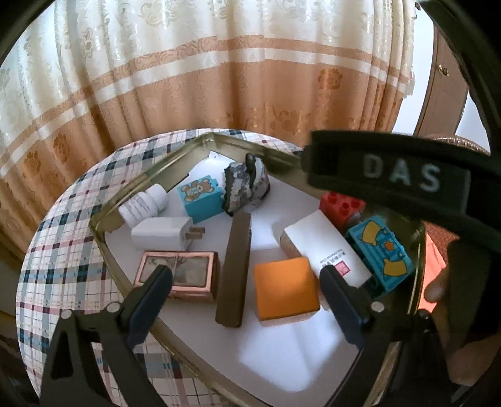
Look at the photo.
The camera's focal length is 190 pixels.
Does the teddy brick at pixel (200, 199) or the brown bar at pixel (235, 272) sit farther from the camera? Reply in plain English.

That's the teddy brick.

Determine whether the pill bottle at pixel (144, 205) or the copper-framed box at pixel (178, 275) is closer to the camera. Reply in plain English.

The copper-framed box, by the look of it.

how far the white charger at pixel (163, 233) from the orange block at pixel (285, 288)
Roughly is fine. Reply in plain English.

4 inches or so.

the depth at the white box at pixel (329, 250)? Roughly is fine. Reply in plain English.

I'd estimate 5 inches.

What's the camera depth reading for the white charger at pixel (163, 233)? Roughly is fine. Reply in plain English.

6 inches or so.

